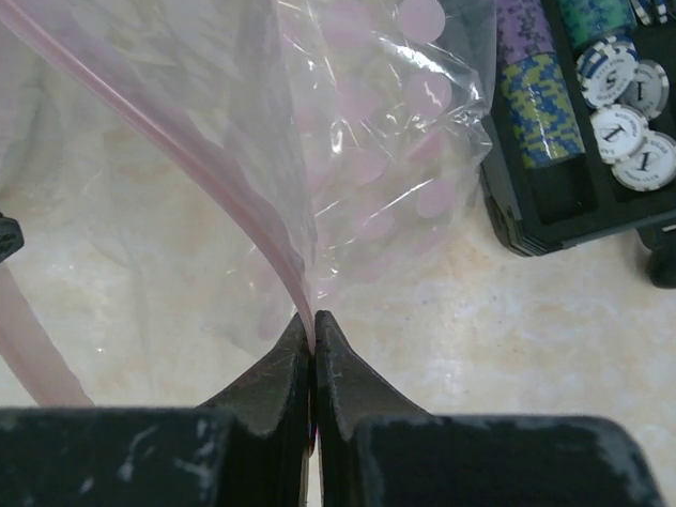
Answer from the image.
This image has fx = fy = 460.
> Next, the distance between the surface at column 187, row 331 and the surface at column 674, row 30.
39.7 cm.
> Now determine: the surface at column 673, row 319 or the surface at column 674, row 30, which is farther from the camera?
The surface at column 673, row 319.
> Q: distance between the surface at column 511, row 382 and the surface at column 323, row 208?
19.6 cm.
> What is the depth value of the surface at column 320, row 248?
34.0 cm.
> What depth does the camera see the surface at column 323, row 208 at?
33.8 cm.
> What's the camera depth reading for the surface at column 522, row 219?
30.6 cm.
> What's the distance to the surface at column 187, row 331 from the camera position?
35.1 cm.
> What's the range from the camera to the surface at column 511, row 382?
35.6 cm.
